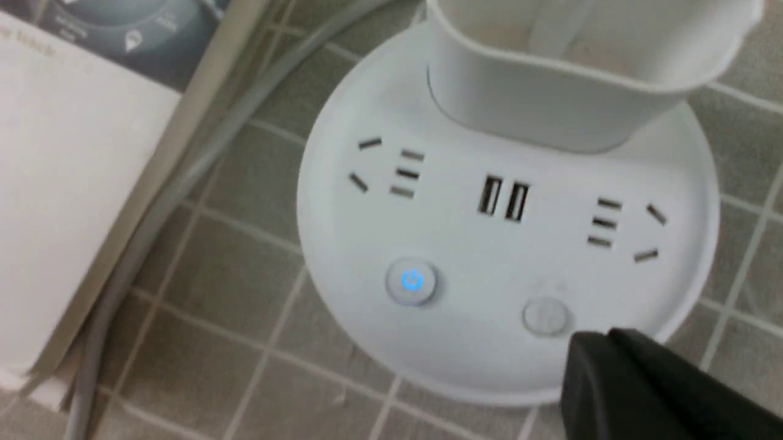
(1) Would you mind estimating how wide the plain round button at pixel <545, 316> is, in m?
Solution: 0.014 m.
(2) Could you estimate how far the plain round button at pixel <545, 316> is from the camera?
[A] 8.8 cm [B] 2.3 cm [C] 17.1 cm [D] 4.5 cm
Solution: C
